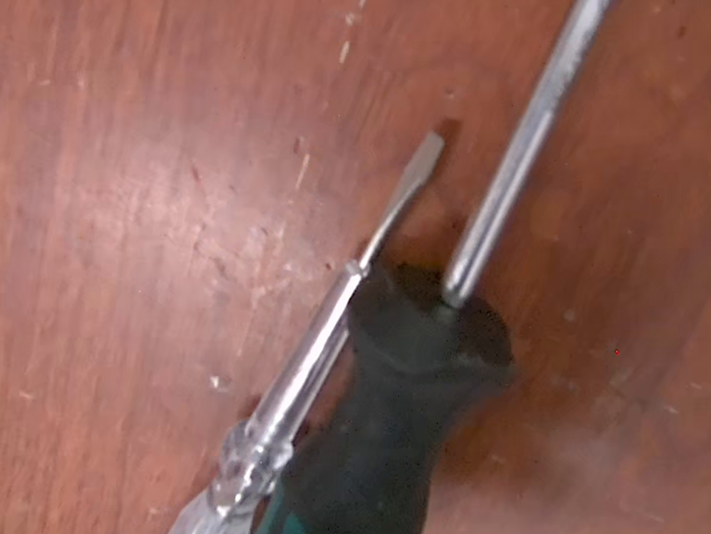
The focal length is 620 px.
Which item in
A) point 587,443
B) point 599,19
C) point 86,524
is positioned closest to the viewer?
point 599,19

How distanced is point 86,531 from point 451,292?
0.090m

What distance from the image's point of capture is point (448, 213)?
0.101 metres

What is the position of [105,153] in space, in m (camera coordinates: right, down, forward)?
(-0.042, -0.018, 0.107)

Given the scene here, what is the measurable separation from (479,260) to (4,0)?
0.280ft

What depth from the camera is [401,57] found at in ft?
0.313

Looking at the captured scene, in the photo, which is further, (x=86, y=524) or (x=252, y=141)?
(x=86, y=524)

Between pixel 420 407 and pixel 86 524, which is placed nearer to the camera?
pixel 420 407

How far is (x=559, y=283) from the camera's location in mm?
101

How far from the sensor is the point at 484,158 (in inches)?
3.84

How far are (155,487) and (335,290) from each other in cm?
5.4

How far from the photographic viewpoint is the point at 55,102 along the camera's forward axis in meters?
0.106

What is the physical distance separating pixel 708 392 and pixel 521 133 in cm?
5.3

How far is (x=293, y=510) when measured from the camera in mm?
101

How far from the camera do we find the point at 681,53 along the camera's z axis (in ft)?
0.292

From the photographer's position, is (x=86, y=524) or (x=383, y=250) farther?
(x=86, y=524)

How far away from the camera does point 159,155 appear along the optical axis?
10.6cm

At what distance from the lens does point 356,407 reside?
0.317 ft

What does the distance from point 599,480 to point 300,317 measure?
60 millimetres

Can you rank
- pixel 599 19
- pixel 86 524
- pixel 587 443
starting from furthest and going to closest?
pixel 86 524
pixel 587 443
pixel 599 19

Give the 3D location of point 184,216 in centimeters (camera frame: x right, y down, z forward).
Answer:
(-2.9, -0.8, 10.8)

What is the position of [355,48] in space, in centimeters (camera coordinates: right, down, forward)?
(0.0, -3.1, 9.6)

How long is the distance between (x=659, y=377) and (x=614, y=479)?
0.020 m
